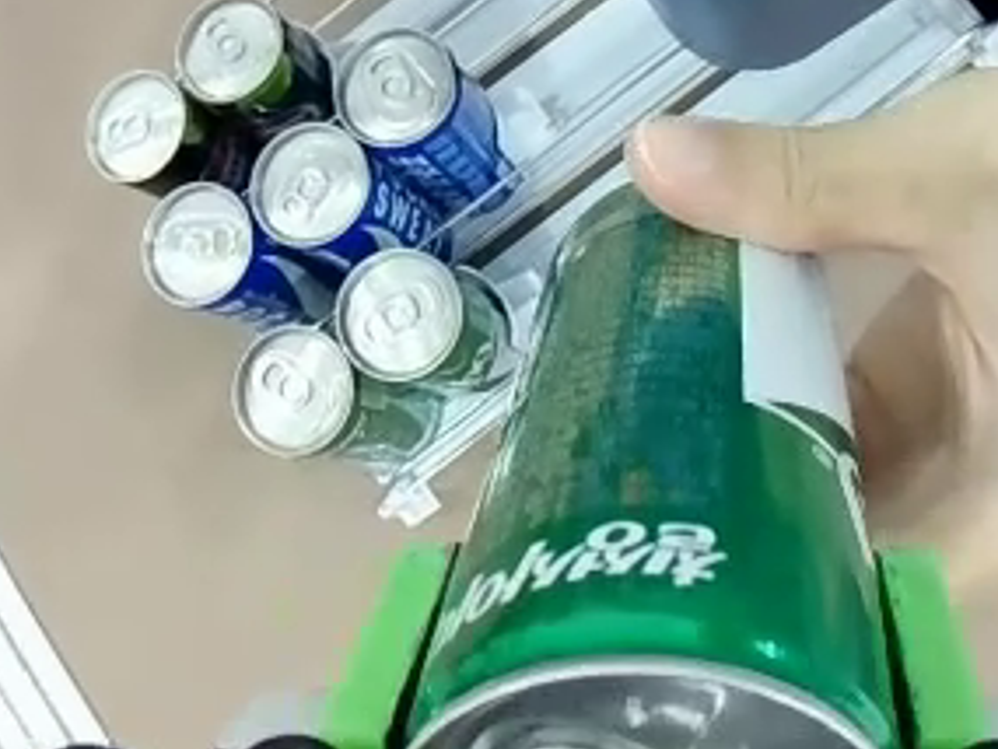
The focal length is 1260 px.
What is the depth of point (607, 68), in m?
0.634
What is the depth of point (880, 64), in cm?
61.6
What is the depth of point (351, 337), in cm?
48.6
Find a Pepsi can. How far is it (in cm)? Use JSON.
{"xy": [334, 208], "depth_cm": 49.6}
